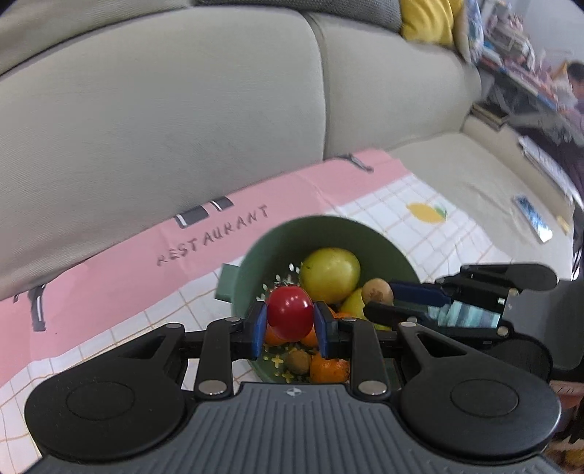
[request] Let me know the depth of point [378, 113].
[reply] Estimated at 52.2 centimetres.
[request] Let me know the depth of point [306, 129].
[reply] Estimated at 43.9 centimetres.
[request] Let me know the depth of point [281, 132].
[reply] Estimated at 41.2 centimetres.
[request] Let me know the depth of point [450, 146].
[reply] Estimated at 66.9 centimetres.
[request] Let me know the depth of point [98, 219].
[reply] Estimated at 29.0 centimetres.
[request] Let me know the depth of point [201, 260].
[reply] Estimated at 31.6 centimetres.
